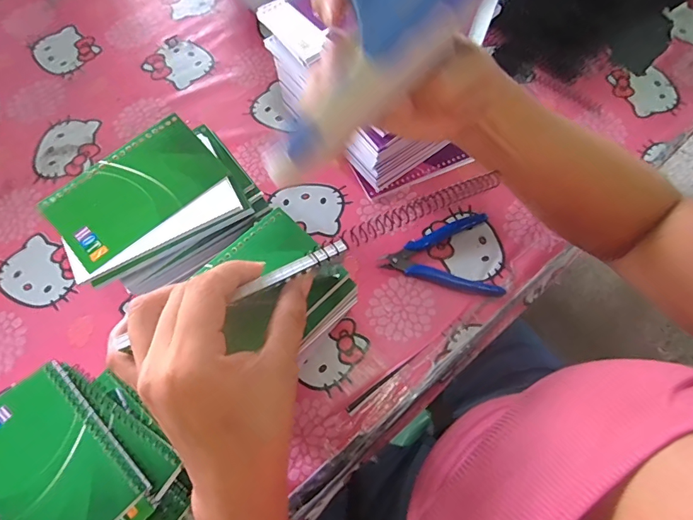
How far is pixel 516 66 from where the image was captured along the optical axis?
55.7 centimetres

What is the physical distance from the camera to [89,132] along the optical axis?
1.701 feet

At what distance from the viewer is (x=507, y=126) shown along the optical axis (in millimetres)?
282

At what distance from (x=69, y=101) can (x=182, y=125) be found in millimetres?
273

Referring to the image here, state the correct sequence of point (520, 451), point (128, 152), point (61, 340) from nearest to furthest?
point (520, 451), point (128, 152), point (61, 340)

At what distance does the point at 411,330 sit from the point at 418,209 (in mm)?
133

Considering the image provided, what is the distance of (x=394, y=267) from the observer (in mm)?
437

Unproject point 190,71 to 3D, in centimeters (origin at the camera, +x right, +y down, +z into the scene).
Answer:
(-19.8, -23.8, 55.5)

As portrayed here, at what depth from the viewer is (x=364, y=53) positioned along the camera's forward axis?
0.16m

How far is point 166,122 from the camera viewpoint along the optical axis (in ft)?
1.23

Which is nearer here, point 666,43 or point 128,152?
point 128,152

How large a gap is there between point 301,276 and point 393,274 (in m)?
0.20

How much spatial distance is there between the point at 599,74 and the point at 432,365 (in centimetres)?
42.6

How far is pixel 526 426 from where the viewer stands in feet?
0.81

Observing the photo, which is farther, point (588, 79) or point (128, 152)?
point (588, 79)

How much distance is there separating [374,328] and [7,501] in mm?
307

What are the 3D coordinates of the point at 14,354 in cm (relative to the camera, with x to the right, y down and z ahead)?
(-31.6, 9.1, 41.8)

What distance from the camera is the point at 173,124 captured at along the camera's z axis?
0.37m

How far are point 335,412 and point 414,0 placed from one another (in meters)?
0.33

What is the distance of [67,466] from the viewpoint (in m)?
0.32

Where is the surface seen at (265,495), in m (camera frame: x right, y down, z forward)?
(-0.038, 0.110, 0.205)

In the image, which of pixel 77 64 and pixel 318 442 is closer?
pixel 318 442

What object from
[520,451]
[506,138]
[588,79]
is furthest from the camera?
[588,79]
